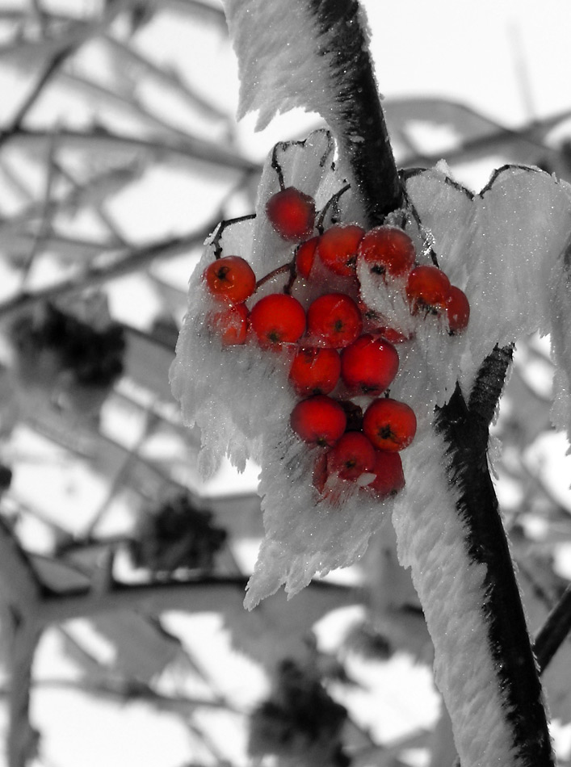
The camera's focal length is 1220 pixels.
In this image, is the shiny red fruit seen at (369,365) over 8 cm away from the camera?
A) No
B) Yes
B
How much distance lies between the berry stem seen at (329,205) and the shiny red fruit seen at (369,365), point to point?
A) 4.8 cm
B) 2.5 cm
B
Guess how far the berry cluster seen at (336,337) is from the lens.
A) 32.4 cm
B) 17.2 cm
B
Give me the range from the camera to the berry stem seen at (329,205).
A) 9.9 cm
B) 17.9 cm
B
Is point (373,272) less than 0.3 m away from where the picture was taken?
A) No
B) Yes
B
